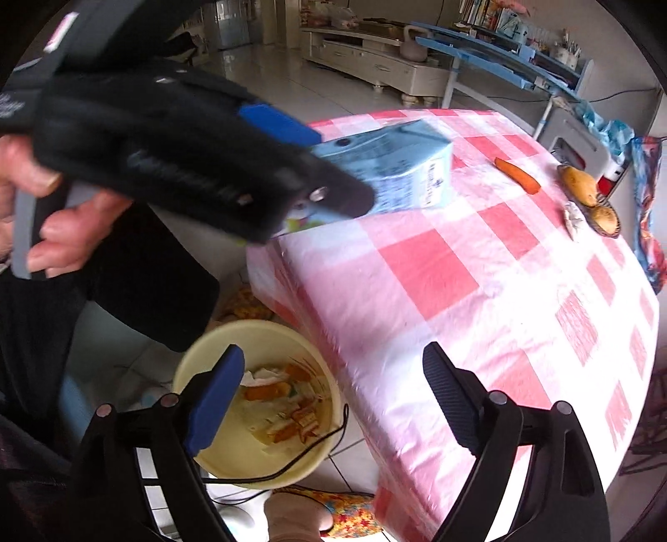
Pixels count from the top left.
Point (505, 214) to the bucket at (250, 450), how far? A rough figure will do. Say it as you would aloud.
Forty-nine centimetres
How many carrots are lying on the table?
Just one.
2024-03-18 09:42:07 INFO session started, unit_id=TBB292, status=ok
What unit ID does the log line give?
TBB292
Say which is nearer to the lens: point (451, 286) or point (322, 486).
Point (451, 286)
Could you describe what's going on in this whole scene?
A hand is holding a black gripper device near a round table in a tiled room, with a blue carton near the table's edge. Food scraps sit in a pale yellow container on the floor, and a low cabinet and a blue desk stand in the background.
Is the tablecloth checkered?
Yes, it has a pink and white checkered pattern.
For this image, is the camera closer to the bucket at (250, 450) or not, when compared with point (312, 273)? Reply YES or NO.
NO
